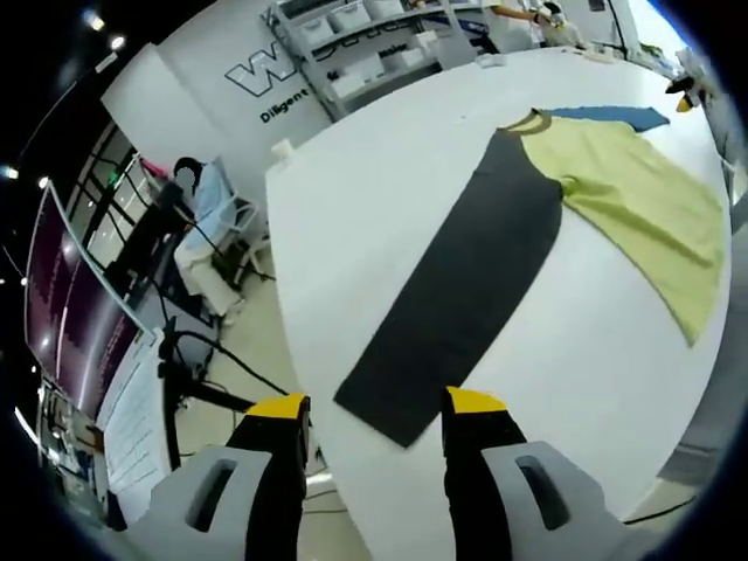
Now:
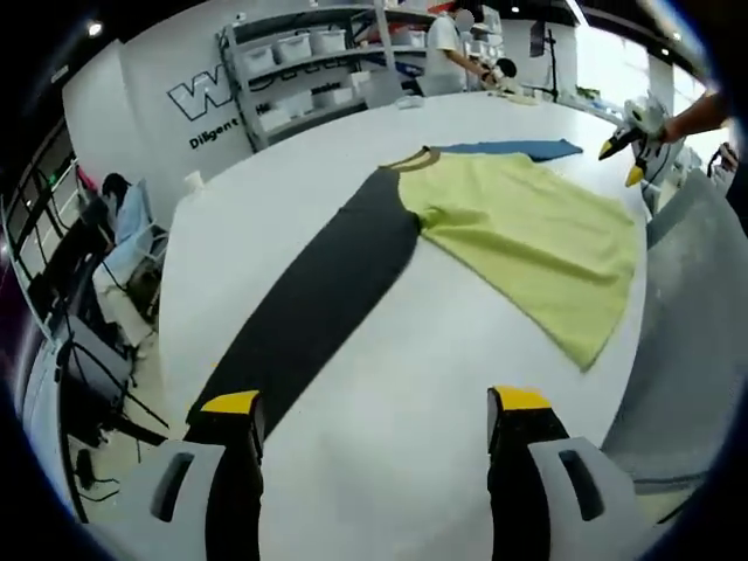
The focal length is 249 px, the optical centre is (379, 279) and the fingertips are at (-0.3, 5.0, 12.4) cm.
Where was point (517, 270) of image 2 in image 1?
[649, 248]
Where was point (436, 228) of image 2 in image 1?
[574, 197]
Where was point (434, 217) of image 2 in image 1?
[572, 186]
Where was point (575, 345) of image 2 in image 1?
[687, 322]
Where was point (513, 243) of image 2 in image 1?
[643, 221]
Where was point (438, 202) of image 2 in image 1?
[572, 171]
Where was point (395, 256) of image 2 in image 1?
[548, 224]
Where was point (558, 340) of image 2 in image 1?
[676, 316]
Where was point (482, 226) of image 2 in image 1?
[614, 199]
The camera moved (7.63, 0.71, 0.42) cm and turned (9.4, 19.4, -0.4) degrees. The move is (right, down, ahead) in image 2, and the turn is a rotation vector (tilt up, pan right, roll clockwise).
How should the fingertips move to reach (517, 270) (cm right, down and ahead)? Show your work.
Same point in image 1: (649, 248)
Lens distortion: too large to triangulate
Depth by eye ~ 21.6 cm
Right of the camera ~ 13.5 cm
Down from the camera ~ -0.9 cm
From the fingertips = (right, down, depth) - fingertips = (13.5, -0.9, 21.6) - (-0.3, 5.0, 12.4) = (13.8, -5.9, 9.2) cm
If I closed now, would that point be between the fingertips? no
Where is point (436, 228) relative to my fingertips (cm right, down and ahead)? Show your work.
Same point in image 1: (574, 197)
Lens distortion: too large to triangulate
Depth by eye ~ 27.2 cm
Right of the camera ~ 6.5 cm
Down from the camera ~ -5.8 cm
From the fingertips = (right, down, depth) - fingertips = (6.5, -5.8, 27.2) - (-0.3, 5.0, 12.4) = (6.8, -10.8, 14.8) cm
If I closed now, would that point be between the fingertips? no
